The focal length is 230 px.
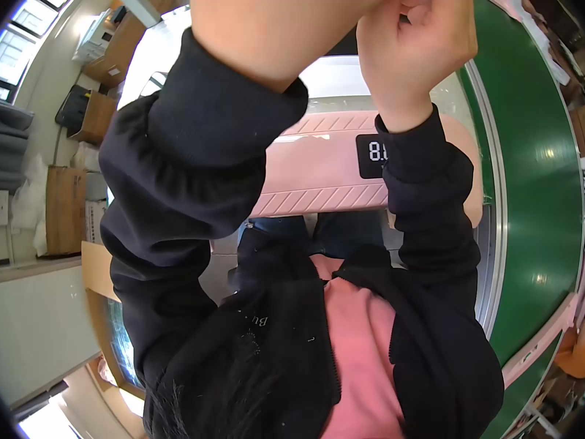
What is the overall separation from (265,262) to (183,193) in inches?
14.24

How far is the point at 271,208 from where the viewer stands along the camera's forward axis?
29.1cm

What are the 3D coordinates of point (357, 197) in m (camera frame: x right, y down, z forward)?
(0.082, -0.028, 0.279)

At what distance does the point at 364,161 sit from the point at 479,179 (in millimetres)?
210

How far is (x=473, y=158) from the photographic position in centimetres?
26.0

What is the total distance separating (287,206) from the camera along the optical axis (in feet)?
0.948

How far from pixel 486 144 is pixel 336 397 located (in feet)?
1.590

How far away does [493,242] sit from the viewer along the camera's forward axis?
31.4 centimetres

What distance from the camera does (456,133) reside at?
0.255m

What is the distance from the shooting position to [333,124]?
27.2 cm

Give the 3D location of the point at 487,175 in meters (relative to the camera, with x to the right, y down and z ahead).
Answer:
(0.375, -0.084, 0.305)

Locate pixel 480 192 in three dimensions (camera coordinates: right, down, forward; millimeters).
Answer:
(302, -43, 267)

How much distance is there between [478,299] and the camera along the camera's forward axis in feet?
1.124

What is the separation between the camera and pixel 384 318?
22.6cm

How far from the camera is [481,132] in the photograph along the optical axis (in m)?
0.300
